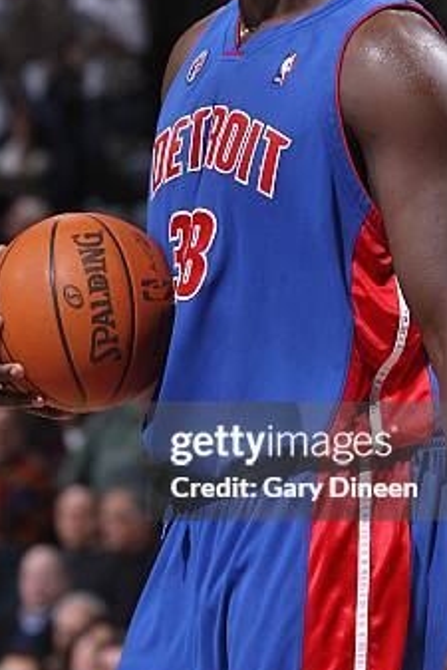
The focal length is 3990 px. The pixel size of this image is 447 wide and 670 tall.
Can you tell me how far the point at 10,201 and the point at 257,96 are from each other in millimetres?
16742

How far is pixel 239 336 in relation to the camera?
5.71 meters

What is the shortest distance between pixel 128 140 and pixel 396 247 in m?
17.7

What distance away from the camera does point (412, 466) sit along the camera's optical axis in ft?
18.6

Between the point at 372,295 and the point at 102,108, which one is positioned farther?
the point at 102,108

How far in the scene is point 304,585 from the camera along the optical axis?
5.44 metres

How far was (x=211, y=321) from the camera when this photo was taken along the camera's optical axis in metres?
5.79

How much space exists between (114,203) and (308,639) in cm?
1682

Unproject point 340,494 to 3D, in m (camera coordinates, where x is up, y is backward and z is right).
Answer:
(-0.22, -5.56, 0.16)

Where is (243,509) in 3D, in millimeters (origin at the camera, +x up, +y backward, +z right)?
(-246, -5626, 28)

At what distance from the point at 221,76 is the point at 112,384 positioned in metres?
0.49

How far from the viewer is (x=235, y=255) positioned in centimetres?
575

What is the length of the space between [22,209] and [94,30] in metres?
3.01

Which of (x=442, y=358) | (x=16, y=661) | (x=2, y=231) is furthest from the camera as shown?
(x=2, y=231)

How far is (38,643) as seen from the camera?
567 inches

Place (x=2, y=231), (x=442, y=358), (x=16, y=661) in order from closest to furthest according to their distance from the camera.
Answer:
(x=442, y=358), (x=16, y=661), (x=2, y=231)

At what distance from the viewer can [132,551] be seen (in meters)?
14.5

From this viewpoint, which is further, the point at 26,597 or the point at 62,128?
the point at 62,128

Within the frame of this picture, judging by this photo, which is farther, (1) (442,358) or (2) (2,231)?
(2) (2,231)

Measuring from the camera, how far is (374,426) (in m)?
5.62

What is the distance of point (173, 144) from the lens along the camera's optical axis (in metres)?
6.03

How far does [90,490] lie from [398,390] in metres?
10.3

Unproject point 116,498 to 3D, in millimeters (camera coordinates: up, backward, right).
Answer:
(-603, -14804, -397)
